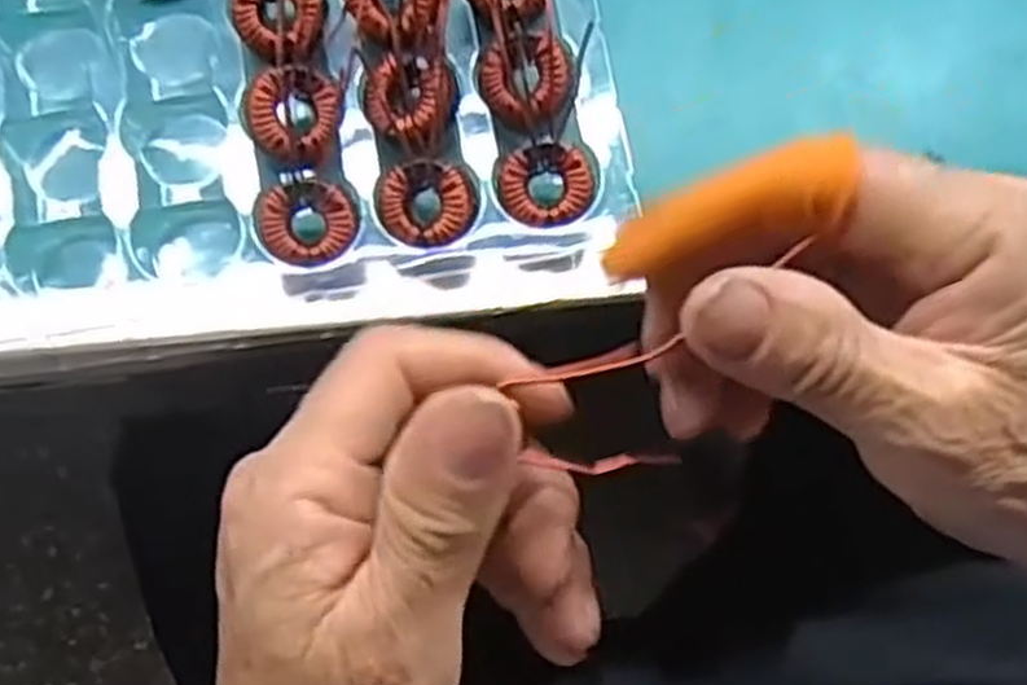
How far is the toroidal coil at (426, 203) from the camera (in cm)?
29.0
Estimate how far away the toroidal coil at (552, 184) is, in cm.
28.9
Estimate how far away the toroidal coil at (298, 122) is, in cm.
29.5
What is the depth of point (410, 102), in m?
0.295
